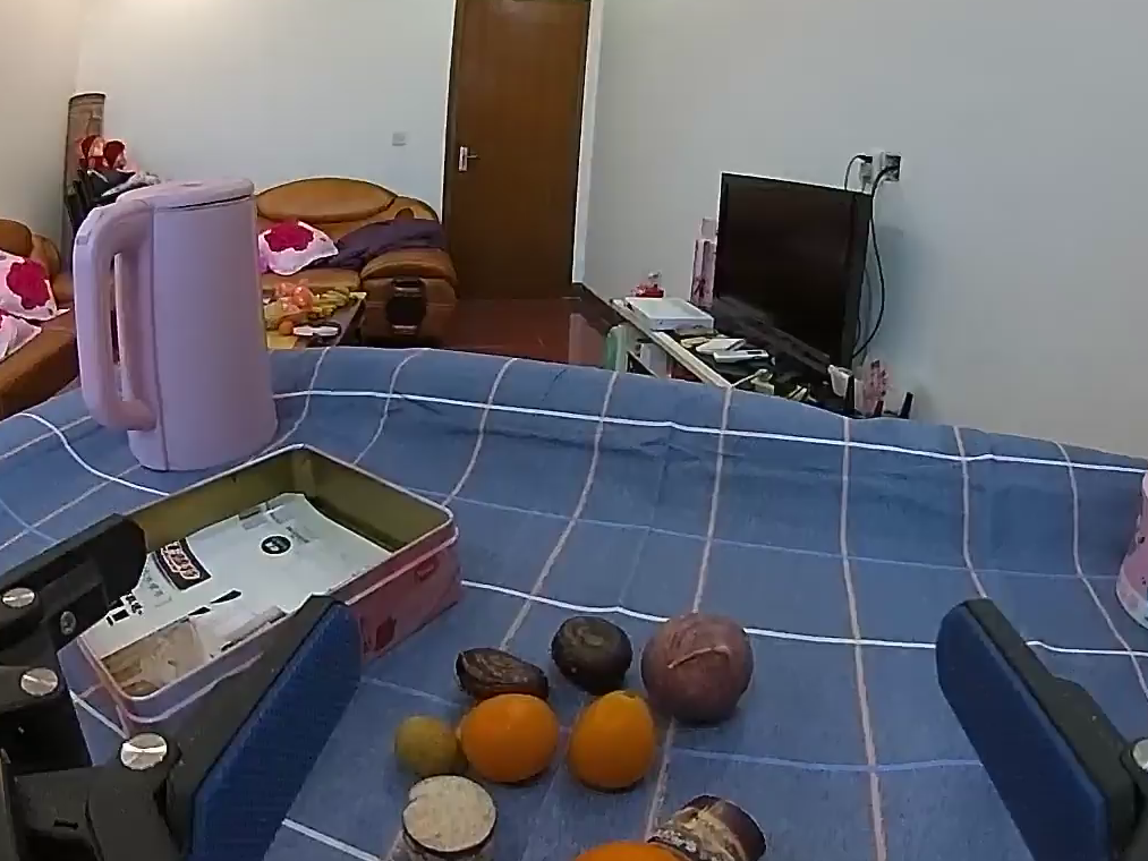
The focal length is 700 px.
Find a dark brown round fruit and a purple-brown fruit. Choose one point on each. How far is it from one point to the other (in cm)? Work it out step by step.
Dark brown round fruit: pixel (592, 651), depth ≈ 30.3 cm
Purple-brown fruit: pixel (698, 657), depth ≈ 27.4 cm
Offset in the image plane ≈ 4.7 cm
Depth offset = 30.3 - 27.4 = 2.9 cm
Total distance = √(offset in the image plane² + depth offset²) = √(4.7² + 2.9²) = 5.5 cm
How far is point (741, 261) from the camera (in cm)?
217.4
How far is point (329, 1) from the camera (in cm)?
348.9
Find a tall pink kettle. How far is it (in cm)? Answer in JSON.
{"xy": [163, 257], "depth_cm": 40.6}
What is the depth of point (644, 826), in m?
0.231
